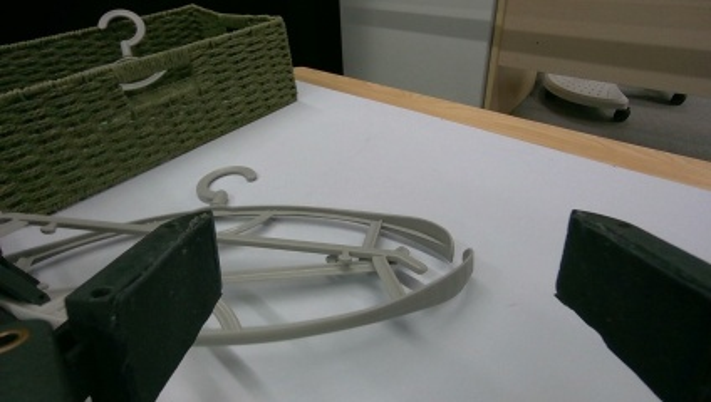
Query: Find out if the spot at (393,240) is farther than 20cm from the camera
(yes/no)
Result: yes
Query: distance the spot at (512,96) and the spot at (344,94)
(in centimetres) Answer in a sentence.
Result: I get 137.0cm.
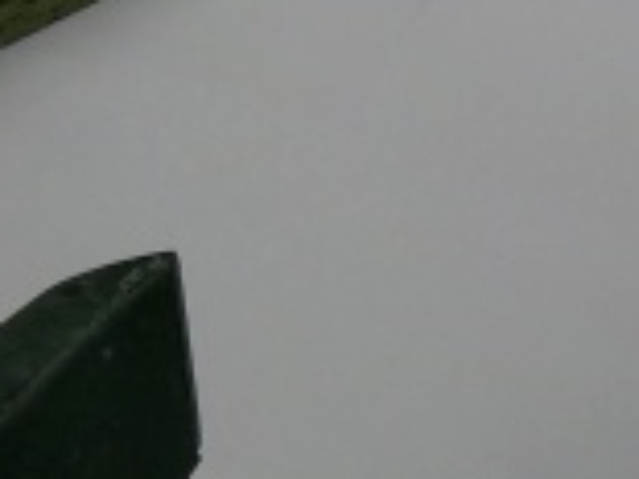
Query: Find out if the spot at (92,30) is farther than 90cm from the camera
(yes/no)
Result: no
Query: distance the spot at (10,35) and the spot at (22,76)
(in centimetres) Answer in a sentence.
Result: I get 4.1cm.
